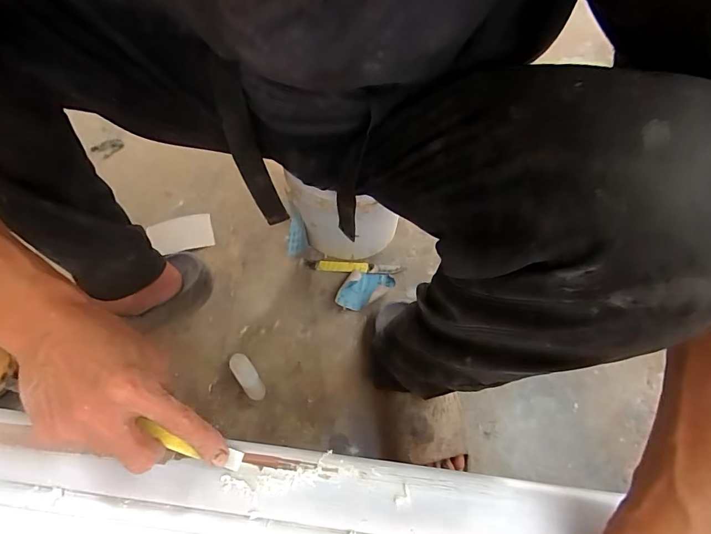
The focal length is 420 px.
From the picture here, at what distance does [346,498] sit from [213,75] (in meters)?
0.383

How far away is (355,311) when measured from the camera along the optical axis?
0.646 m

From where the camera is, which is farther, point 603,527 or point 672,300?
point 603,527

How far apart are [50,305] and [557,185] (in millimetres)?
323

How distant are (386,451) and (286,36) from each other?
466 millimetres

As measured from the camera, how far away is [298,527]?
0.302m

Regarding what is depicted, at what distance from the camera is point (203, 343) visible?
0.615 metres

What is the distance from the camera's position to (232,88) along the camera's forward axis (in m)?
0.397

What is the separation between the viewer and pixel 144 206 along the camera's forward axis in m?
0.780

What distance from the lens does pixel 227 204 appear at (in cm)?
76.0

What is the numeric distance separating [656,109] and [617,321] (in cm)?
8.5

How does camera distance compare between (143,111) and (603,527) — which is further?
(143,111)

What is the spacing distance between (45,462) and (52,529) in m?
0.047

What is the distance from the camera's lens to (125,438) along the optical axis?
27.8cm

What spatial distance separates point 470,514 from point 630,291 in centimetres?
22.2

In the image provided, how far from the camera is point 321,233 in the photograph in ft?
2.110

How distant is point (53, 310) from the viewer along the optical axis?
28.8 centimetres

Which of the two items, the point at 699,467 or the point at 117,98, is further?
the point at 117,98

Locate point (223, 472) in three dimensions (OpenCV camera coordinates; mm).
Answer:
(-100, 156, 315)

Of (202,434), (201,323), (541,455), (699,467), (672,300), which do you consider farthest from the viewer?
(201,323)

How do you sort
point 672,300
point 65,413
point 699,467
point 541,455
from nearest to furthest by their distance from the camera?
point 672,300, point 699,467, point 65,413, point 541,455

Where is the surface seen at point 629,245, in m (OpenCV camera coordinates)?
(0.104, -0.008, 0.158)

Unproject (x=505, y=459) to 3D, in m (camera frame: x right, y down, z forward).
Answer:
(0.196, 0.251, 0.543)
